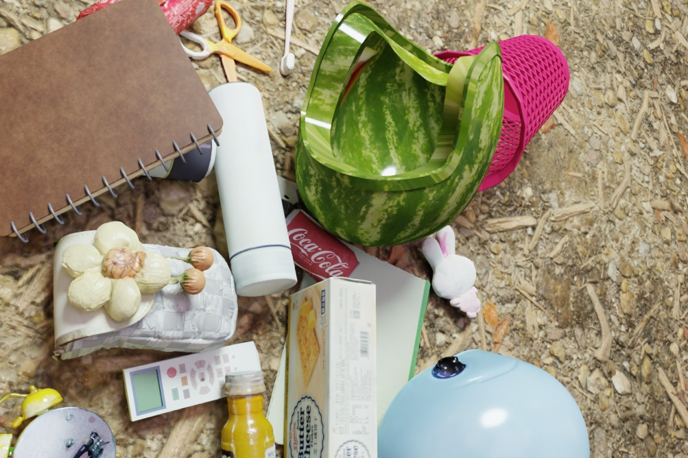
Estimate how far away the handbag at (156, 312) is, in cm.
58.8
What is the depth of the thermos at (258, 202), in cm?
67.9
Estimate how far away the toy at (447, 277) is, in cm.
83.6
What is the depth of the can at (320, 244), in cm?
71.5
